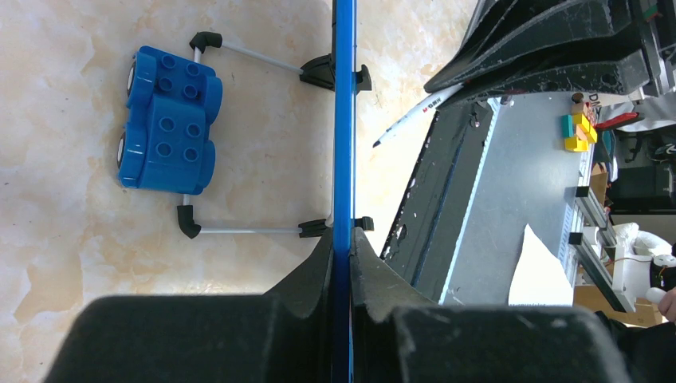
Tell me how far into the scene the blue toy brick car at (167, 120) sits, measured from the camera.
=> 0.216m
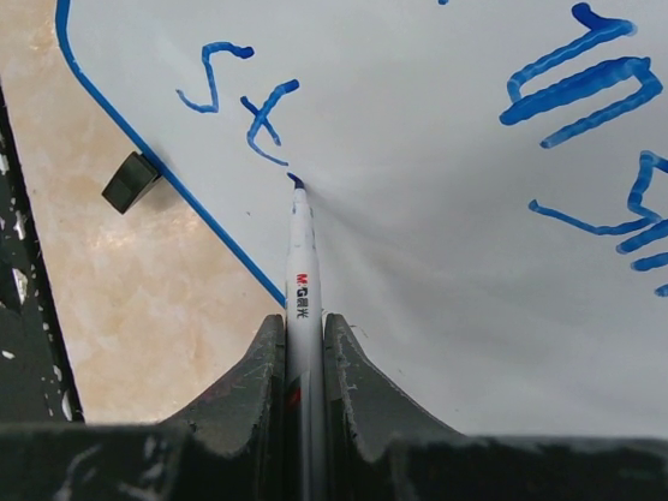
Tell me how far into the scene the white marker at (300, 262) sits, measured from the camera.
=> 0.153m
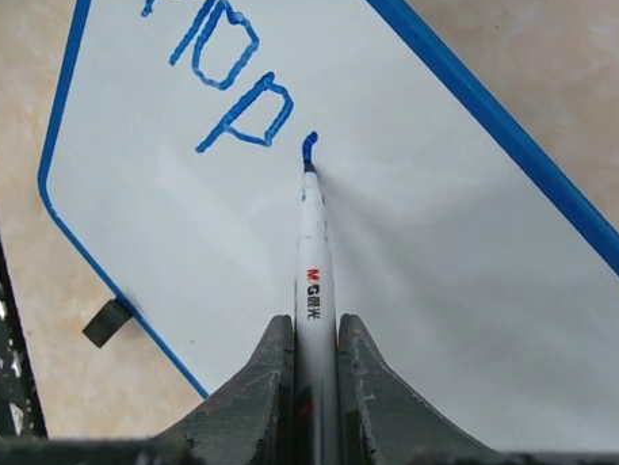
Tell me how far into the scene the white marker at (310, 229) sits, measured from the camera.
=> 0.156m
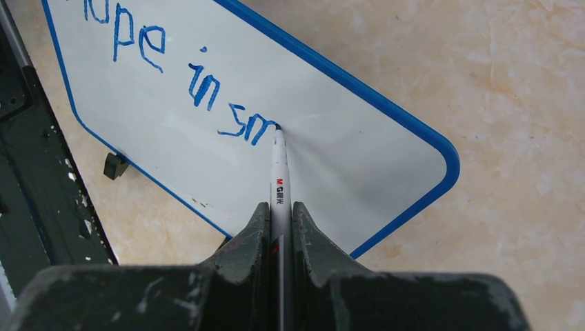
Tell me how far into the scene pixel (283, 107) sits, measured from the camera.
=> 0.174m
